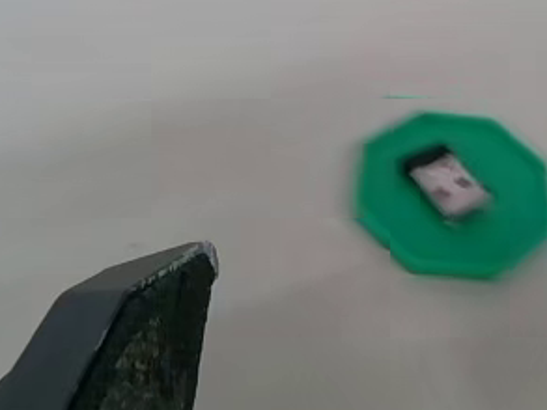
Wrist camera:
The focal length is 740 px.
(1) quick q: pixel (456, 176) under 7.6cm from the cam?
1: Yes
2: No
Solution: 2: No
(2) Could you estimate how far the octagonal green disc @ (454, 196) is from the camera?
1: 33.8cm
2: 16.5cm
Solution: 2: 16.5cm
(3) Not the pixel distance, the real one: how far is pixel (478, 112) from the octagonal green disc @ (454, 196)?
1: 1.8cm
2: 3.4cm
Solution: 2: 3.4cm
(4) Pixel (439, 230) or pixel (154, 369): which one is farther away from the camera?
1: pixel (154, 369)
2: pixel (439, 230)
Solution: 2: pixel (439, 230)
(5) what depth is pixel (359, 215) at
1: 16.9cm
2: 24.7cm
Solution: 1: 16.9cm
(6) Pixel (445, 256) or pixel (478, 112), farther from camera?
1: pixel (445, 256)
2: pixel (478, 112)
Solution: 2: pixel (478, 112)
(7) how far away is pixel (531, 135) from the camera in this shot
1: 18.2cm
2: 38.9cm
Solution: 1: 18.2cm
